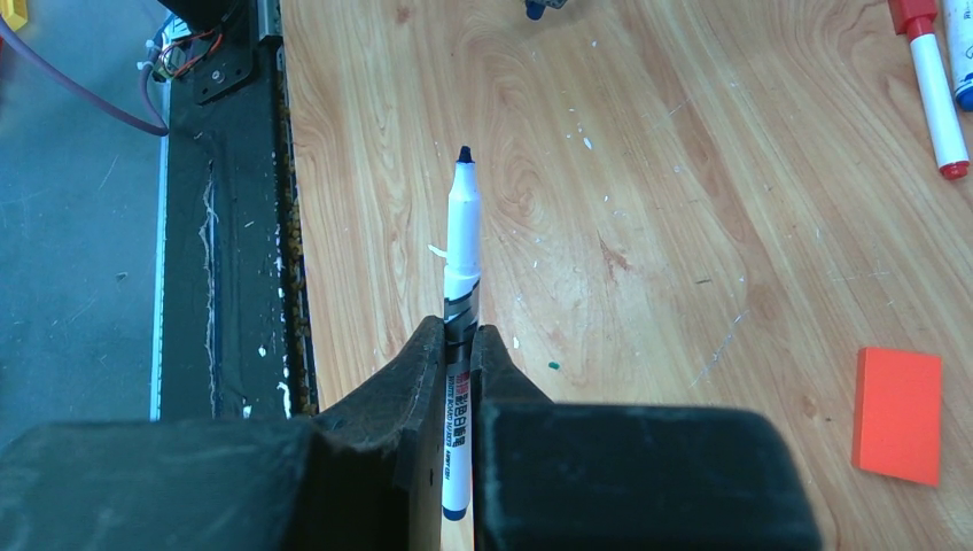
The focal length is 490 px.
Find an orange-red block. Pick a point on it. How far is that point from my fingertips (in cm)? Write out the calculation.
Where the fingertips would meet: at (461, 332), depth ≈ 14.9 cm
Orange-red block: at (900, 375), depth ≈ 19.8 cm
Ahead = object depth − fingertip depth = 19.8 − 14.9 = 4.9 cm
Right of the fingertips ≈ 17.6 cm
Down from the fingertips ≈ 2.4 cm
Straight-line distance = √(ahead² + right² + down²) = √(4.9² + 17.6² + 2.4²) = 18.4 cm
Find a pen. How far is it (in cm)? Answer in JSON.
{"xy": [460, 274], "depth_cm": 12.6}
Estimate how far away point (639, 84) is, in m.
0.291
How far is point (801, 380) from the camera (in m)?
0.221
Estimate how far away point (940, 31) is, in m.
0.237
